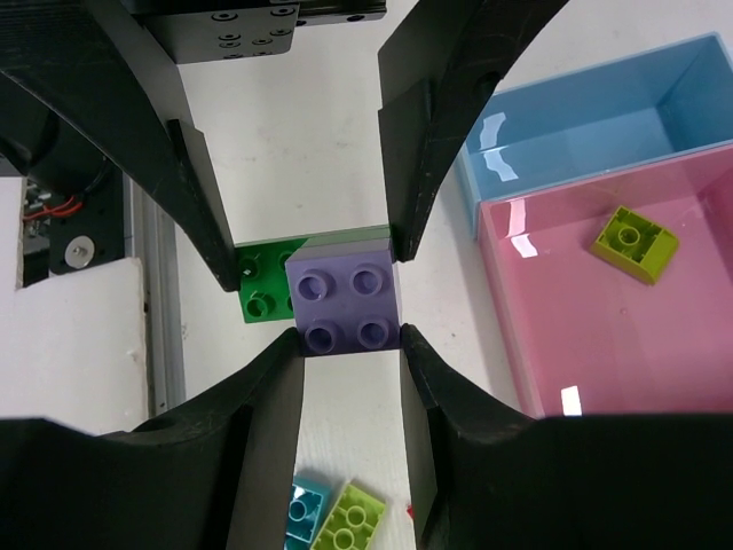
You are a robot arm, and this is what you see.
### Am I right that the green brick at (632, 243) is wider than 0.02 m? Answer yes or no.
Yes

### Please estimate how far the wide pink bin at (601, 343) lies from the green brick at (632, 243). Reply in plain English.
Approximately 0.070 m.

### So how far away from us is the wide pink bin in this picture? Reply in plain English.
Depth: 0.306 m.

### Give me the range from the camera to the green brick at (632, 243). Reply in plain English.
Roughly 0.297 m from the viewpoint.

